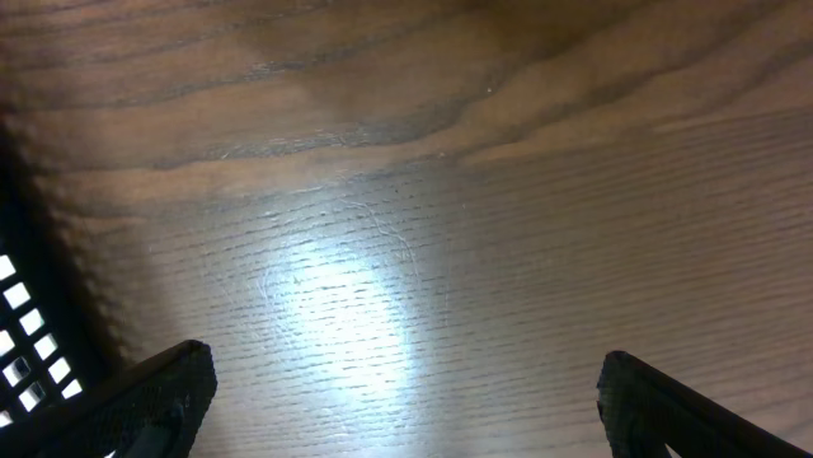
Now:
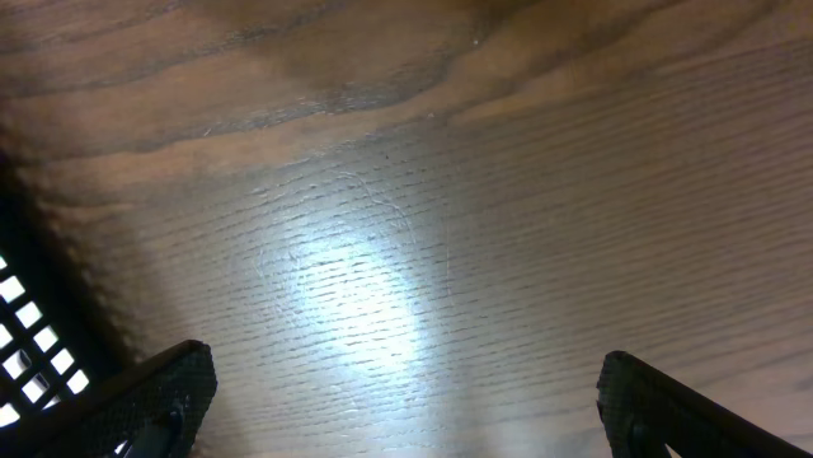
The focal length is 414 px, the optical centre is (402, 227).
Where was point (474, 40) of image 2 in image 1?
[488, 88]
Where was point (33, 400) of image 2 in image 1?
[28, 408]
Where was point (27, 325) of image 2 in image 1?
[29, 332]
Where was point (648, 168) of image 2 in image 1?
[643, 218]
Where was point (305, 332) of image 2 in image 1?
[302, 354]
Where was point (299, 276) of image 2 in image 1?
[301, 299]
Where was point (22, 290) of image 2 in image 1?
[27, 297]
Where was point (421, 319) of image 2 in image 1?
[417, 348]
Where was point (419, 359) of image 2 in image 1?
[412, 387]
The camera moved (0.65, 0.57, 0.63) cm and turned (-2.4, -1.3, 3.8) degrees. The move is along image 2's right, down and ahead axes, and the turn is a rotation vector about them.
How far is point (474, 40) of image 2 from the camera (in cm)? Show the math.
In image 1: (488, 88)
Lens distortion: small
Without the rotation = (488, 88) rotated by (2.4, 1.3, -3.8) degrees = (489, 62)
Parallax in y = 62 − 40 = 22 px
Pixels from centre = 62 − 227 = -165 px
Depth = (focal length × move down − pixels from centre × move ahead) / parallax = (414 × 0.57 − (-165) × 0.63) / 22 = (235.98 − (-103.95)) / 22 = 339.93 / 22 = 15.5 cm
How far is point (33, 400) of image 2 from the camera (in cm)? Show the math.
In image 1: (28, 408)
Lens distortion: small
Without the rotation = (28, 408) rotated by (2.4, 1.3, -3.8) degrees = (63, 407)
Parallax in x = 63 − 33 = 30 px
Pixels from centre = 63 − 402 = -339 px
Depth = (focal length × move right − pixels from centre × move ahead) / parallax = (414 × 0.65 − (-339) × 0.63) / 30 = (269.1 − (-213.57)) / 30 = 482.67 / 30 = 16.1 cm
